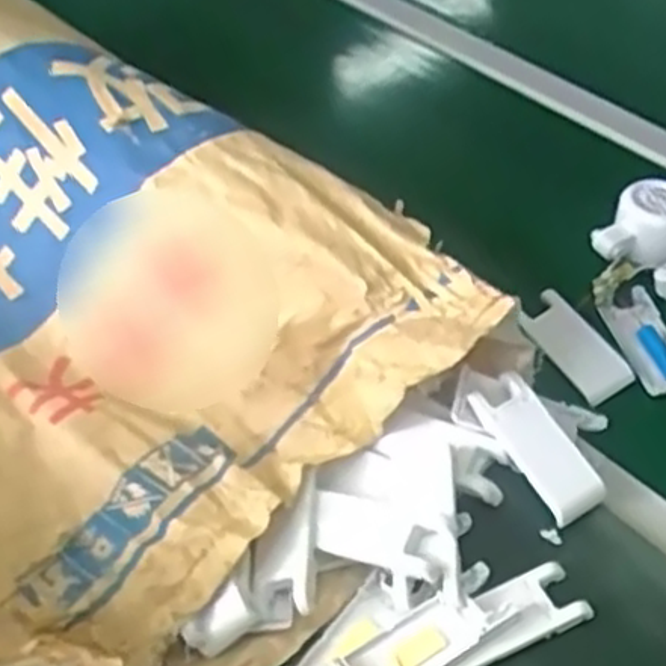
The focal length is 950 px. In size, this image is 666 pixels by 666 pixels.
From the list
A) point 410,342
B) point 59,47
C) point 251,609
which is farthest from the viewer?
point 59,47

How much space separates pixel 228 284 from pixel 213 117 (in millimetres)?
118

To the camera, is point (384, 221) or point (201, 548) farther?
point (384, 221)

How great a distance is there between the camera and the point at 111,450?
598 millimetres

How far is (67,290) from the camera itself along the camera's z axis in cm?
66.4

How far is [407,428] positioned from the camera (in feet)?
2.02

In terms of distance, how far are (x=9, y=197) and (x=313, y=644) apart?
0.37m

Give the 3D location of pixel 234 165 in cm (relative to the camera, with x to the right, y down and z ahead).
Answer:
(-6.1, -10.5, 61.6)

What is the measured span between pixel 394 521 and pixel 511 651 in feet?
0.32

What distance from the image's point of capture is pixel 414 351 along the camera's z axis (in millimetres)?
595

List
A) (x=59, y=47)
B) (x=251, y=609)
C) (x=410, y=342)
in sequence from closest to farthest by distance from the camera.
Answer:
(x=251, y=609) < (x=410, y=342) < (x=59, y=47)

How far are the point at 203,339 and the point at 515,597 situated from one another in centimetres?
26.2

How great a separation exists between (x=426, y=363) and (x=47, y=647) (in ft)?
0.89

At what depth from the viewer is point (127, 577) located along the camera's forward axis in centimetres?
54.6

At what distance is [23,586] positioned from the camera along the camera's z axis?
53.4cm

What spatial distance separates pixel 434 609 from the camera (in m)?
0.53

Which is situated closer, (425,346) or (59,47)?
(425,346)

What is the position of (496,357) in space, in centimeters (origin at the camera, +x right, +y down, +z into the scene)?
(10.8, 1.7, 62.1)

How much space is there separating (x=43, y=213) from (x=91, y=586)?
26.9 cm

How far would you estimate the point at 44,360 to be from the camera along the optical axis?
26.01 inches

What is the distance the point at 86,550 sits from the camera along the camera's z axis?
563mm

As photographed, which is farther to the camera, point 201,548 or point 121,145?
point 121,145

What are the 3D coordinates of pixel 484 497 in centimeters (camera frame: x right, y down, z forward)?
(9.5, 10.4, 58.9)
